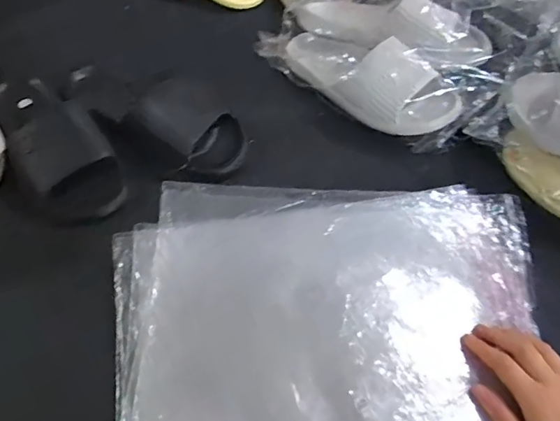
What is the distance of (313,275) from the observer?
0.50 meters

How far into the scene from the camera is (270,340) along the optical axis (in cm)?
47.5

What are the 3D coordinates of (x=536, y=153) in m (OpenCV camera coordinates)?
(0.288, -0.064, 0.545)

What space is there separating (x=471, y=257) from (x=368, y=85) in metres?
0.24

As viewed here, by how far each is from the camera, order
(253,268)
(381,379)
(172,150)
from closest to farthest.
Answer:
(381,379), (253,268), (172,150)

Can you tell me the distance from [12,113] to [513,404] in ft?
2.22

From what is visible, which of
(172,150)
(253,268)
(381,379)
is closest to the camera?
(381,379)

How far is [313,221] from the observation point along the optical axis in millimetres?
525

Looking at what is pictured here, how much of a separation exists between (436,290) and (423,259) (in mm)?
36

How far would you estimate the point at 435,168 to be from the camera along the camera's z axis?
0.60m

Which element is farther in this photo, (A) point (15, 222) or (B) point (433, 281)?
(A) point (15, 222)

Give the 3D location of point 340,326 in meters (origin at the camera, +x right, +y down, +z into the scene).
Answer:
(0.060, 0.114, 0.479)

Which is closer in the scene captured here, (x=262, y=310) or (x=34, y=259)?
(x=262, y=310)

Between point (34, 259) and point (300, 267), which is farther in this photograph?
point (34, 259)

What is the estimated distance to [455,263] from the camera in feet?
1.68

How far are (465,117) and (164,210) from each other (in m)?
0.38

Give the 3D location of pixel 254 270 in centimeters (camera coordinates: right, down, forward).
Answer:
(-2.6, 6.2, 50.1)

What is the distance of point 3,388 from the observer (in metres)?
0.57

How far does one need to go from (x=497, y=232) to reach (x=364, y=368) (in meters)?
0.21

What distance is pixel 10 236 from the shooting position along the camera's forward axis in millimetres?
602

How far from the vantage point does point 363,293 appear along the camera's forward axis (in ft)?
1.62

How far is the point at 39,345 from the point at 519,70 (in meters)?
0.69

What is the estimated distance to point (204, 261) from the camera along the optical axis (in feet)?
1.67
